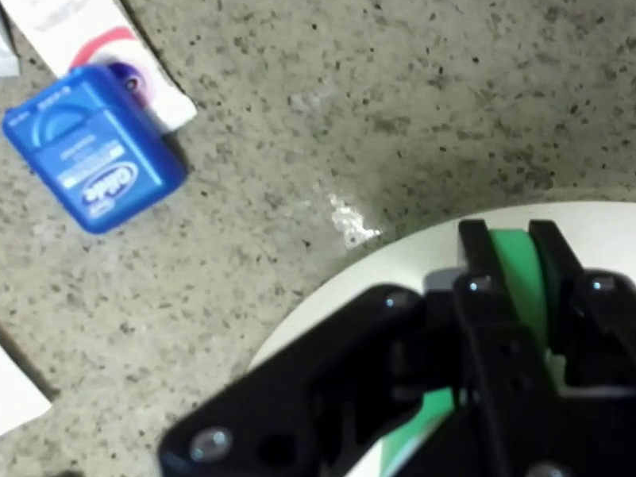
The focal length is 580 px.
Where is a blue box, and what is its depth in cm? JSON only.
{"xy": [82, 132], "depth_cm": 19.7}
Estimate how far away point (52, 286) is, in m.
0.226
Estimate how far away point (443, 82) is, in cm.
20.9
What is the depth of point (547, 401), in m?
0.085
